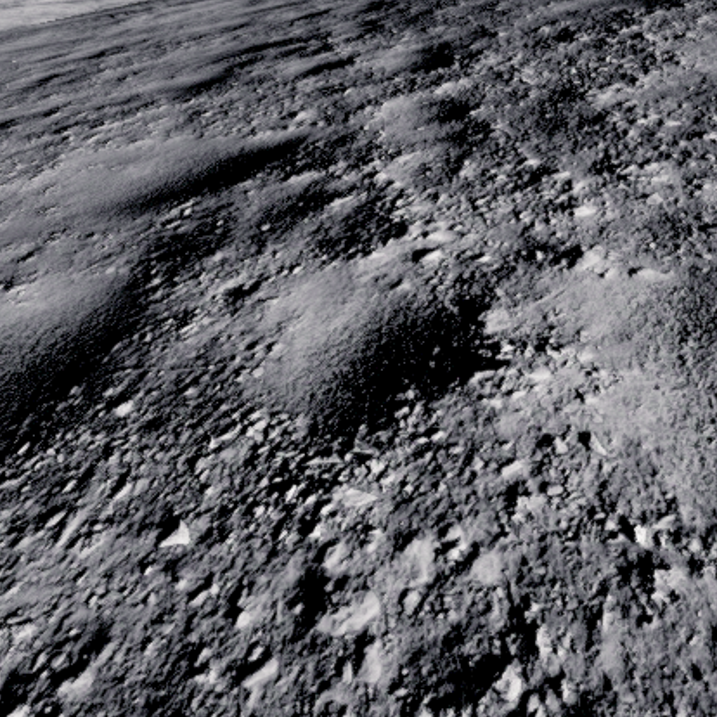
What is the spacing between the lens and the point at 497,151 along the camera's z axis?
9.10ft

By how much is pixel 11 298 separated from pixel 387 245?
1576 mm

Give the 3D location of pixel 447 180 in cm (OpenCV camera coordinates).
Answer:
(42, -85, 258)

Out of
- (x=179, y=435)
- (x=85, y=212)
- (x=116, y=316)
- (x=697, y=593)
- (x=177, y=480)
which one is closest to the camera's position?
(x=697, y=593)

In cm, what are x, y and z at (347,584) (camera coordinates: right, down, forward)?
(-3, 45, 118)

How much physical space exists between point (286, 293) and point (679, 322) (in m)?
1.24

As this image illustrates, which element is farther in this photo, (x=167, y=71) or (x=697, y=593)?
(x=167, y=71)

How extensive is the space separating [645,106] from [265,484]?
9.43 feet

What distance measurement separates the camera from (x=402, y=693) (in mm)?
1031

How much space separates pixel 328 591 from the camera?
46.1 inches

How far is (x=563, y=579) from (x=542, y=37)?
15.1 ft

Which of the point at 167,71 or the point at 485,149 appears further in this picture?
the point at 167,71

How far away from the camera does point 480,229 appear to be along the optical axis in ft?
7.21

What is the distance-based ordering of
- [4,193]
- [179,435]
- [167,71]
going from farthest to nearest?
[167,71] → [4,193] → [179,435]

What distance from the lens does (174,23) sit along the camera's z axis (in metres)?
9.56

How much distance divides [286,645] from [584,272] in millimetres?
1460

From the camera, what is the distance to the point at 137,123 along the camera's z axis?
406 centimetres

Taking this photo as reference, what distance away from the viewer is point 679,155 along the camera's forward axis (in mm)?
2475

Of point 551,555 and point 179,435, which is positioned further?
point 179,435

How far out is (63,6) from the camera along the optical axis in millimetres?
66776

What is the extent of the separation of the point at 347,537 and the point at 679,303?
4.03ft

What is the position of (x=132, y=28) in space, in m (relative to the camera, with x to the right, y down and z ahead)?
(-4.34, -6.34, 9.72)

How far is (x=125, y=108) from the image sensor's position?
15.0ft
